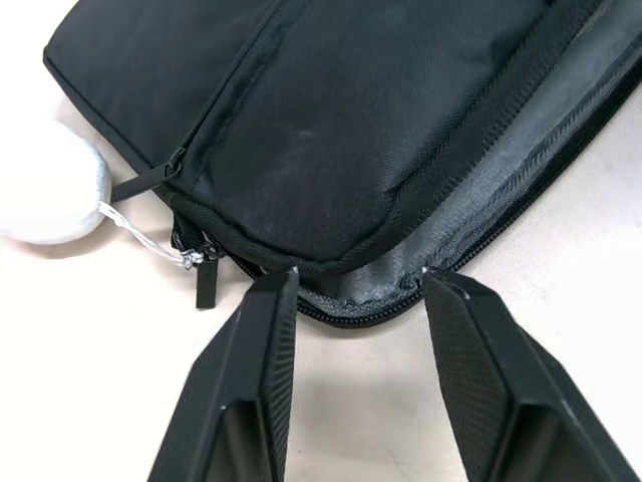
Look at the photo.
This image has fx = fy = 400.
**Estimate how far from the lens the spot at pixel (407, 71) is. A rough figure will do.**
11 centimetres

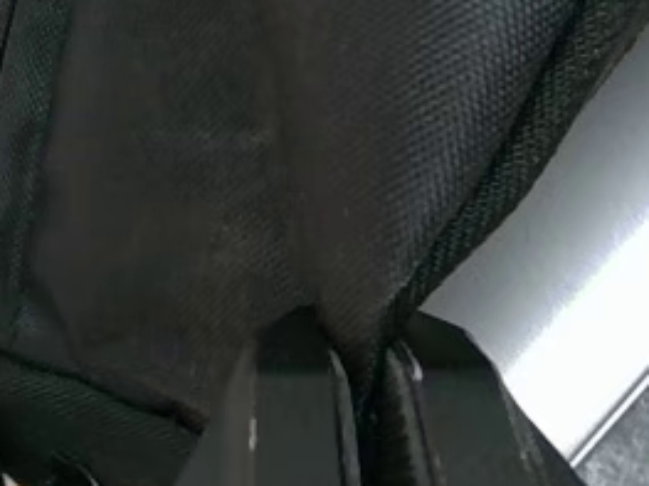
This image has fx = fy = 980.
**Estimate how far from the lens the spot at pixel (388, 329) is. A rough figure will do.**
9 centimetres

